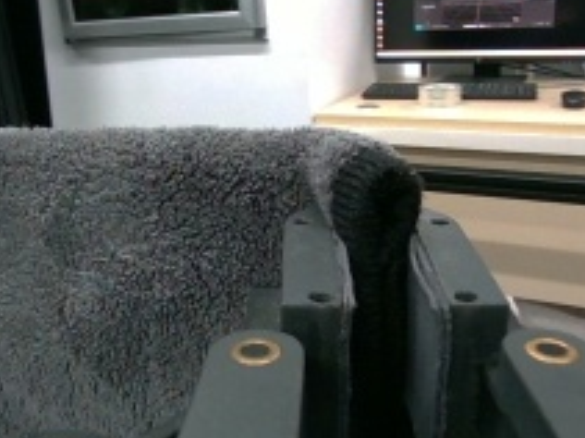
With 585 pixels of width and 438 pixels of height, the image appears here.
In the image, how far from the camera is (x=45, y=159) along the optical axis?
0.511ft

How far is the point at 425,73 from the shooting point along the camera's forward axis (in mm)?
1804

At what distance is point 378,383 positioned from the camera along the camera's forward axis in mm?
91

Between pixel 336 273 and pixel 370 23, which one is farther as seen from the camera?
pixel 370 23

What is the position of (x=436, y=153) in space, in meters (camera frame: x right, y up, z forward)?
(0.318, 0.144, 1.316)

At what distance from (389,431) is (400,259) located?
26mm

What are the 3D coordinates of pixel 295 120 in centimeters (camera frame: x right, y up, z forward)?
(0.8, 24.3, 149.1)

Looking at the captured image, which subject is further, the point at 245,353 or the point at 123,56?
the point at 123,56

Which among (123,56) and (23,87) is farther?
(123,56)

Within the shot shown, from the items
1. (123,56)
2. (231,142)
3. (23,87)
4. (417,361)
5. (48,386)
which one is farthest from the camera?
(123,56)

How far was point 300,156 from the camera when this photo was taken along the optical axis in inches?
3.79

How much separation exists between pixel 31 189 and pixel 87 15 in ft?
5.466

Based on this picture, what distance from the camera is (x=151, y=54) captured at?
1.623 m

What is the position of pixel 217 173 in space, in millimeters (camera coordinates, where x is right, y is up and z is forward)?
(-13, 8, 109)

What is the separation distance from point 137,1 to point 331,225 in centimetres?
162.8

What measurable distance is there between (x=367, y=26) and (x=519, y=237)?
2.534 ft

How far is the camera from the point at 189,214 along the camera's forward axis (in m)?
0.115

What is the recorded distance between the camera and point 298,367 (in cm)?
6.6

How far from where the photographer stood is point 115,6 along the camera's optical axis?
5.251ft

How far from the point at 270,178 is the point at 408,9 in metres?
1.738

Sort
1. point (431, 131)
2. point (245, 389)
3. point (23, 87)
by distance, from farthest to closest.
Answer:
1. point (23, 87)
2. point (431, 131)
3. point (245, 389)

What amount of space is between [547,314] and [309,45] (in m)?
1.154

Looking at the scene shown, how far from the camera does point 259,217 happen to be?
104mm
